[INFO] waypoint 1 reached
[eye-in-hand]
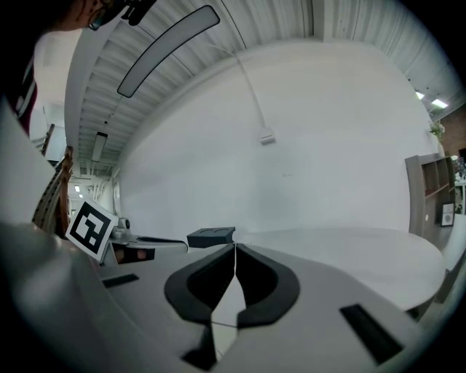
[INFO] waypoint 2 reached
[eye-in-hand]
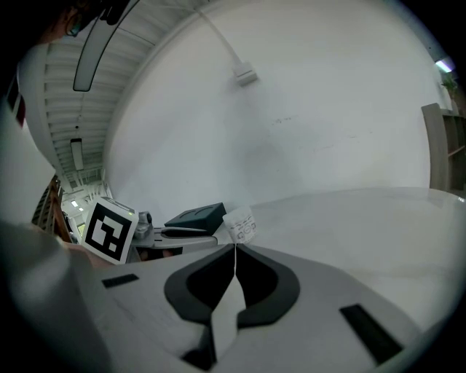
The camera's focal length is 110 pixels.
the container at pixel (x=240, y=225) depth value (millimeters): 247
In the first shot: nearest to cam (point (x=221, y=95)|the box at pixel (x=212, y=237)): box at pixel (x=212, y=237)
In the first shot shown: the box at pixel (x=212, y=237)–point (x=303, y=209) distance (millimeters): 500
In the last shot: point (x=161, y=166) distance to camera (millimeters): 668
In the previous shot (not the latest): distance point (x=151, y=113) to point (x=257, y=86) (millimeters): 1569
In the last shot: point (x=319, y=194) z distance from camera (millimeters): 369
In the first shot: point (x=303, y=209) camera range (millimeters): 541
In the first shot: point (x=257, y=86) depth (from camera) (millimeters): 644
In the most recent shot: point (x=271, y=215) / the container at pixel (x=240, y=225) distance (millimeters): 155
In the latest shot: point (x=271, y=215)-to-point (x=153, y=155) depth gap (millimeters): 321
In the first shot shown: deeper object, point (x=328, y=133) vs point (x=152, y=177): point (x=152, y=177)
